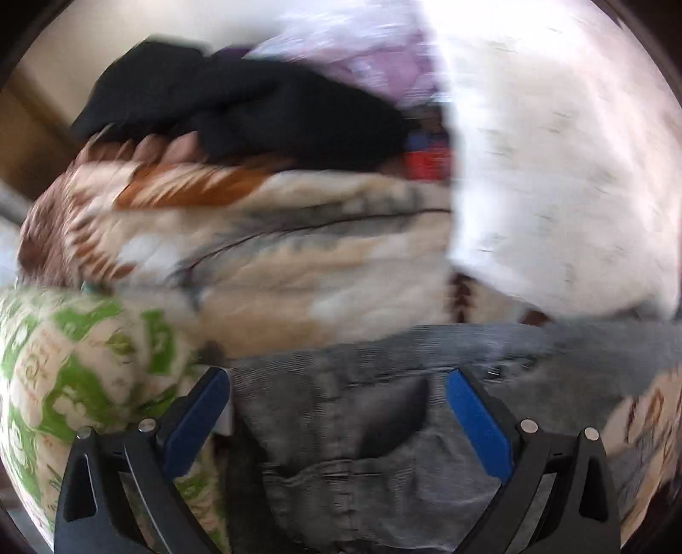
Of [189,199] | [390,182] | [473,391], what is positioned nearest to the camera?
[473,391]

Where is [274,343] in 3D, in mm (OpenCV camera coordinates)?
(-49, 40, 201)

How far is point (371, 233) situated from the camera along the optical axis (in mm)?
205

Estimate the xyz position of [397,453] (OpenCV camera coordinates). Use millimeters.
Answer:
(44, 116, 160)

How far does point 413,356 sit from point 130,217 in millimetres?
263

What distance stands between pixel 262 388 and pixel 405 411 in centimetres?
10.2

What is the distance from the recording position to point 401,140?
185mm

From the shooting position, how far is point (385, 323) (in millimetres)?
205

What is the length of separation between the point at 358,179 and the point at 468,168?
0.084m

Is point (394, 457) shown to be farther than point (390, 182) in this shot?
No

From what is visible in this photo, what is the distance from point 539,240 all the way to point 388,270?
120 mm

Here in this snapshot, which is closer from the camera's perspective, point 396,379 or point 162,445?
point 162,445

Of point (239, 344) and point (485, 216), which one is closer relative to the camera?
point (485, 216)

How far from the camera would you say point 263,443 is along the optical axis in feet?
0.531

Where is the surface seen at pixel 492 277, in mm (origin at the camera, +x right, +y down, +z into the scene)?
(119, -12, 175)

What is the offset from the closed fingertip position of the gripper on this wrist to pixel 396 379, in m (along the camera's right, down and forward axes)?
(0.043, 0.027, 0.047)

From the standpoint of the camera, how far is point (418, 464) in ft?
0.502

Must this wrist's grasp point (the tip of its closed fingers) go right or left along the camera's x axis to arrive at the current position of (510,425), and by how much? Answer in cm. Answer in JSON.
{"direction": "right", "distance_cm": 5.6}

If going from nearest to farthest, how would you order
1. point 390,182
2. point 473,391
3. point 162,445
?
1. point 162,445
2. point 473,391
3. point 390,182

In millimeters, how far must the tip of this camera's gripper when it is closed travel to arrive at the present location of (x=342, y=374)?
53

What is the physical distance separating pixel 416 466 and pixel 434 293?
141mm

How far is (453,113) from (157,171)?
0.226 metres

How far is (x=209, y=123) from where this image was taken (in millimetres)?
155

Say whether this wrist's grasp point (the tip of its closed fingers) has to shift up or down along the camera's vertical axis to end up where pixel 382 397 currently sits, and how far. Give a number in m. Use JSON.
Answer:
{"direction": "down", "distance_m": 0.040}

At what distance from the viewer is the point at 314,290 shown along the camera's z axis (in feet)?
0.667

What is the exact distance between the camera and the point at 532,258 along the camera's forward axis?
14.5cm

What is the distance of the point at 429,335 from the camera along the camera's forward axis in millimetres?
184
